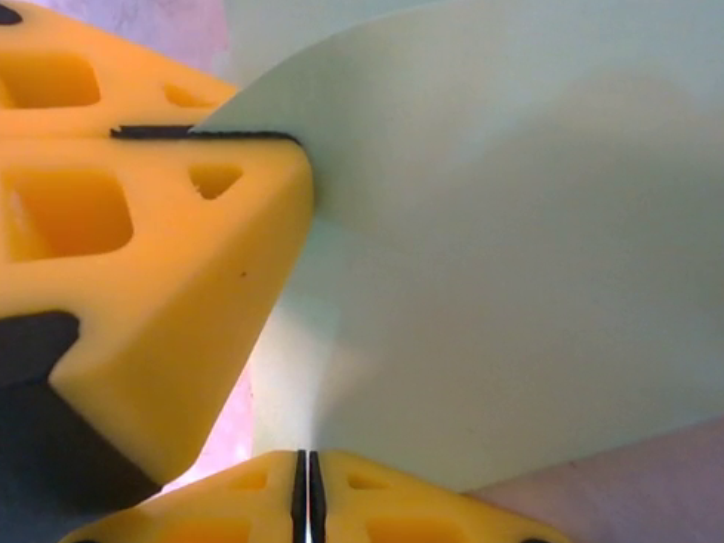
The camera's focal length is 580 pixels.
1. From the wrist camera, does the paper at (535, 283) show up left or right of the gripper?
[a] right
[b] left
a
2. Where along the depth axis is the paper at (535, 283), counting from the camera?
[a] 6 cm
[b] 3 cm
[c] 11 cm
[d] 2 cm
a
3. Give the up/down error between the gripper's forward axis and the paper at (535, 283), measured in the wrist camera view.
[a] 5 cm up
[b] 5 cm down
a
